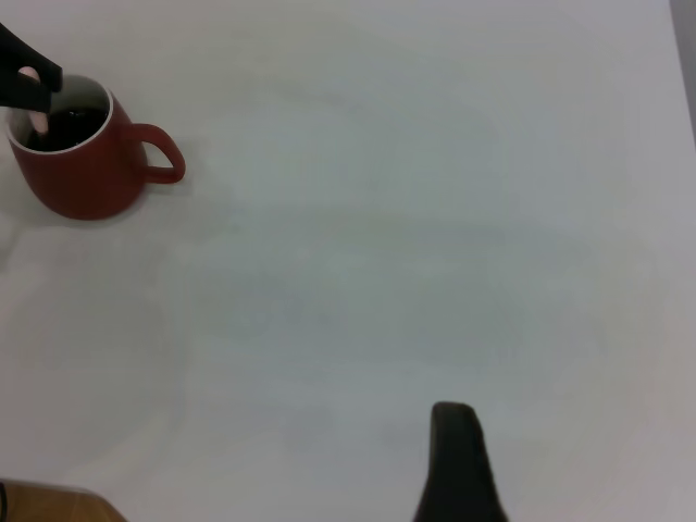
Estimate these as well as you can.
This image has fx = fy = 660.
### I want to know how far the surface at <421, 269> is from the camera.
544 millimetres

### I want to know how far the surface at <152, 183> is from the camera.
578 millimetres

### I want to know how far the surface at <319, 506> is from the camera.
455 millimetres

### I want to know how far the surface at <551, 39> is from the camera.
674 millimetres

